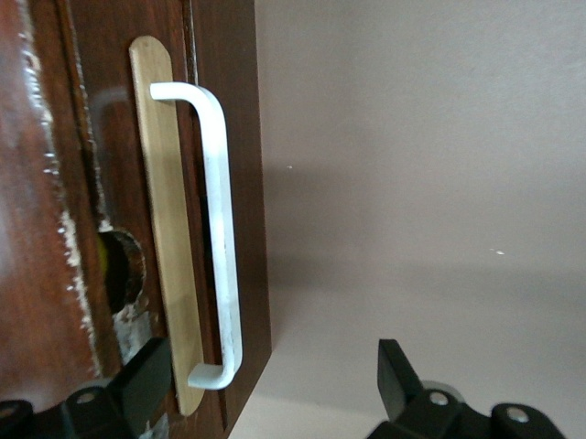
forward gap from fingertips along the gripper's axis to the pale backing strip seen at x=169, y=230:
2.5cm
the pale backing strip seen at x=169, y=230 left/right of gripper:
Left
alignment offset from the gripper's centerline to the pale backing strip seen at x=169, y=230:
Left 5.5cm, then up 5.7cm
